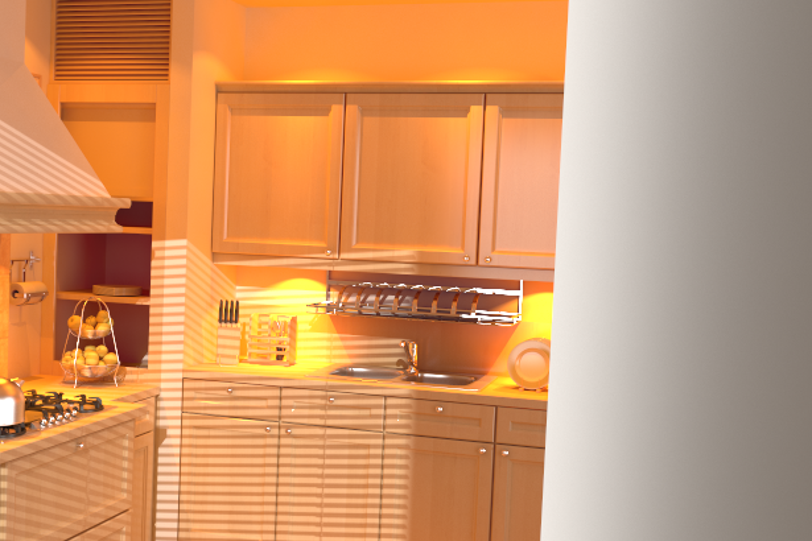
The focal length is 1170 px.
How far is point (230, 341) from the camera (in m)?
5.214
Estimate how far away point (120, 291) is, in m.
5.284
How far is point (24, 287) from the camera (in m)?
4.928
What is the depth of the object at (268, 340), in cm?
534.8
